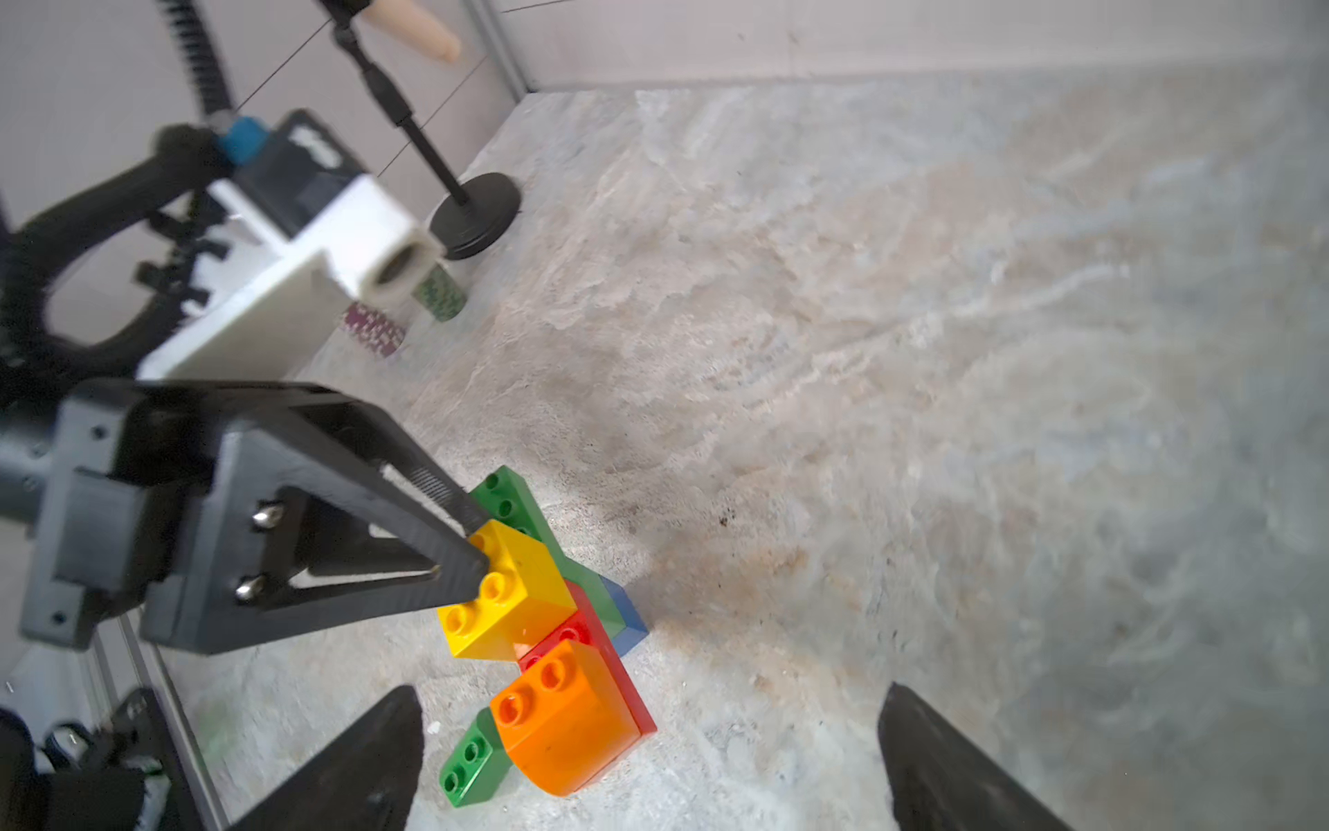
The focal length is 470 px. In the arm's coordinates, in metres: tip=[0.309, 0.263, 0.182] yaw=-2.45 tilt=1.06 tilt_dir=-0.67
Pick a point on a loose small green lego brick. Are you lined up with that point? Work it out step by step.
Loose small green lego brick: pixel (471, 764)
Where the gripper would land if lowered straight down: (766, 736)
Error right in the image ~ -0.152 m
Error up in the image ~ -0.012 m
Image right, in the arm's axes = (cos(yaw), sin(yaw)) = (cos(-2.45), sin(-2.45)) = (-0.770, -0.638)
Image up, in the arm's axes = (-sin(yaw), cos(yaw)) = (0.638, -0.770)
Move = error right * image right + error up * image up = -0.152 * (-0.770, -0.638) + (-0.012) * (0.638, -0.770) = (0.109, 0.106) m
Target = tip + move = (0.309, 0.263) + (0.109, 0.106) = (0.418, 0.369) m
Distance to move = sqrt(0.109**2 + 0.106**2) = 0.152 m
Lined up (within 0.02 m)? 0.152 >= 0.02, so no
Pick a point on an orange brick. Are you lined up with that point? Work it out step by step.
Orange brick: pixel (568, 713)
Where the gripper would land if lowered straight down: (766, 736)
Error right in the image ~ -0.044 m
Error up in the image ~ 0.002 m
Image right, in the arm's axes = (cos(yaw), sin(yaw)) = (cos(-2.45), sin(-2.45)) = (-0.770, -0.638)
Image up, in the arm's axes = (-sin(yaw), cos(yaw)) = (0.638, -0.770)
Move = error right * image right + error up * image up = -0.044 * (-0.770, -0.638) + 0.002 * (0.638, -0.770) = (0.035, 0.027) m
Target = tip + move = (0.309, 0.263) + (0.035, 0.027) = (0.344, 0.290) m
Distance to move = sqrt(0.035**2 + 0.027**2) = 0.044 m
Lined up (within 0.02 m)? 0.044 >= 0.02, so no
